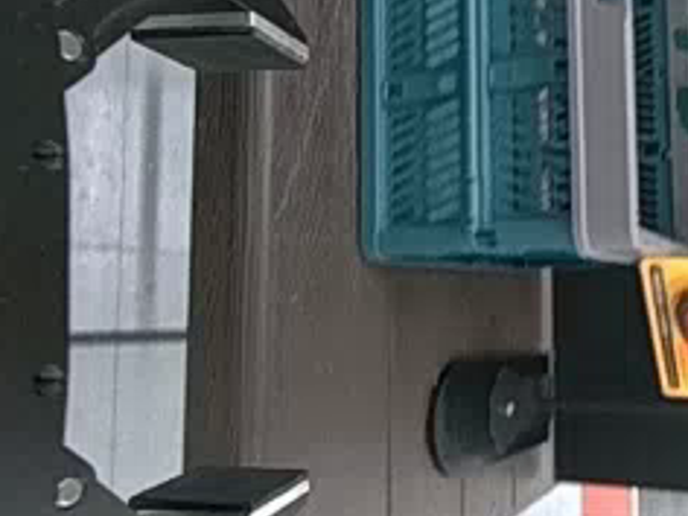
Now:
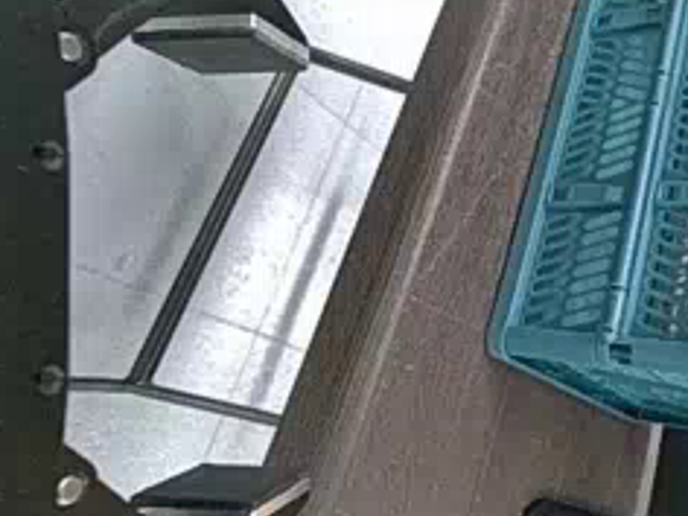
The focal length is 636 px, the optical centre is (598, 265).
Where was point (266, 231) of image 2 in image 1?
[86, 139]
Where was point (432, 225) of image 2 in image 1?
[273, 159]
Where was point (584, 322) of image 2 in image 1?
[448, 214]
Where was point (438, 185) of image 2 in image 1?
[266, 116]
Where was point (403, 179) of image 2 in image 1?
[227, 117]
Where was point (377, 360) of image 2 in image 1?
[261, 301]
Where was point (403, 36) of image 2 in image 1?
out of view
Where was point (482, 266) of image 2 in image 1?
[336, 181]
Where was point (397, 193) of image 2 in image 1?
[226, 133]
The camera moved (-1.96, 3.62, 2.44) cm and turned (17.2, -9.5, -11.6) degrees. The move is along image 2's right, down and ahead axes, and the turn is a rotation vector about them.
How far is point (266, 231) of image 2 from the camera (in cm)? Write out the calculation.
Match in image 1: (86, 139)
Lens distortion: too large to triangulate
Depth by eye ≈ 103.2 cm
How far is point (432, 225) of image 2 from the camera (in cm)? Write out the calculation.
Match in image 1: (273, 159)
Lens distortion: small
With the camera's turn undone = (273, 159) rotated by (-17.2, 9.5, 11.6) degrees = (407, 303)
Disparity in y = 303 - 225 = 78 px
Pixels from centre = 303 - 265 = 38 px
Depth = (focal length · move down - pixels from centre · move ahead) / disparity = (636 · 3.62 - 38 · 2.44) / 78 = (2302.32 - 92.72) / 78 = 2209.6 / 78 = 28.3 cm
